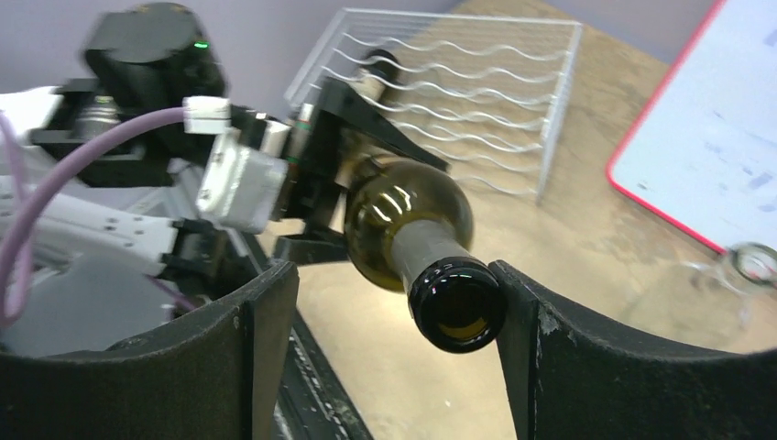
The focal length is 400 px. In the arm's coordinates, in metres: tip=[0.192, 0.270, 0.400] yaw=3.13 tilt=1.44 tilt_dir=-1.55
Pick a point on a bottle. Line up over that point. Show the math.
Bottle: at (409, 228)
Going straight down, the gripper lands at: (469, 403)
Gap right in the picture ≈ 0.003 m
Gap up in the picture ≈ 0.029 m
Picture right, in the arm's axes = (cos(yaw), sin(yaw)) = (cos(3.13), sin(3.13)) = (-1.000, 0.012)
Picture up, in the arm's axes = (-sin(yaw), cos(yaw)) = (-0.012, -1.000)
Move = gap right · picture right + gap up · picture up = 0.003 · (-1.000, 0.012) + 0.029 · (-0.012, -1.000) = (-0.003, -0.029) m
Target = tip + move = (0.192, 0.270) + (-0.003, -0.029) = (0.189, 0.241) m
Distance to move = √((-0.003)² + (-0.029)²) = 0.029 m
Lined up before the move (within 0.02 m)? 0.029 ≥ 0.02, so no
